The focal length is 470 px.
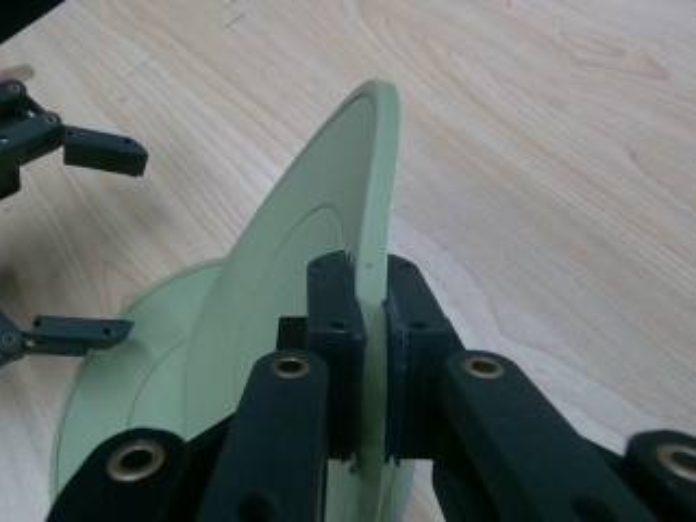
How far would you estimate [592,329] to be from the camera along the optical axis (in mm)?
199

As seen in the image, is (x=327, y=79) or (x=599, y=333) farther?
(x=327, y=79)

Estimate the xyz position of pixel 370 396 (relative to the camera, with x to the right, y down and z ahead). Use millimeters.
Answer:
(4, 24, 83)

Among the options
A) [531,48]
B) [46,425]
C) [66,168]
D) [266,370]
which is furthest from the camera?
[66,168]

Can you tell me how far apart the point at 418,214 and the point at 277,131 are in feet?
0.341

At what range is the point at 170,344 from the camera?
0.221m

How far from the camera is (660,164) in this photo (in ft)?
0.747

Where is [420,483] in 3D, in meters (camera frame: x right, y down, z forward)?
(0.028, 0.086, 0.183)

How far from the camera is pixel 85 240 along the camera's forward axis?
0.884 ft

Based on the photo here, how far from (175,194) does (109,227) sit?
44 mm

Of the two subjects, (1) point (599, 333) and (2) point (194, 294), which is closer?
(1) point (599, 333)

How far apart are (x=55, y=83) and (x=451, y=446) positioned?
40.1 cm

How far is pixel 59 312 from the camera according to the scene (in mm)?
249

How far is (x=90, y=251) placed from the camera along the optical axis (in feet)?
0.869

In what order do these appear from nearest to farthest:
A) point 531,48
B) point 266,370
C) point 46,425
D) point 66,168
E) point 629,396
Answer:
point 266,370
point 629,396
point 46,425
point 531,48
point 66,168

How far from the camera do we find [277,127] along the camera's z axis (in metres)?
0.283

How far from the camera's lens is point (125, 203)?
27.7cm

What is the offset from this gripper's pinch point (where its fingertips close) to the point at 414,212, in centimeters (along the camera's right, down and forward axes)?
(3.1, -3.1, 12.7)

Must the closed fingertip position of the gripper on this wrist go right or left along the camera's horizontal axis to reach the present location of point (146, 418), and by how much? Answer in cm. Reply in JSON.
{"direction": "left", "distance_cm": 9.2}

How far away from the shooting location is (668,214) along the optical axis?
8.51 inches

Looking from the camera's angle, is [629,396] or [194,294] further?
[194,294]

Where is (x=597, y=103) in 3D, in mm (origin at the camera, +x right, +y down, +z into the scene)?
(127, -81, 250)

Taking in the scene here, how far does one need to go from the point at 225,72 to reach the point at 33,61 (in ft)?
0.607

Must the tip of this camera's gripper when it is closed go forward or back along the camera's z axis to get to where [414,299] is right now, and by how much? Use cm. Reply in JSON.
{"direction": "back", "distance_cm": 2.4}

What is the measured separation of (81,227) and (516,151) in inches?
9.86

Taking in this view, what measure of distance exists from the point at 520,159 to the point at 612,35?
0.320 feet

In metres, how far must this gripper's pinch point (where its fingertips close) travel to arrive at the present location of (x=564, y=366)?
0.123
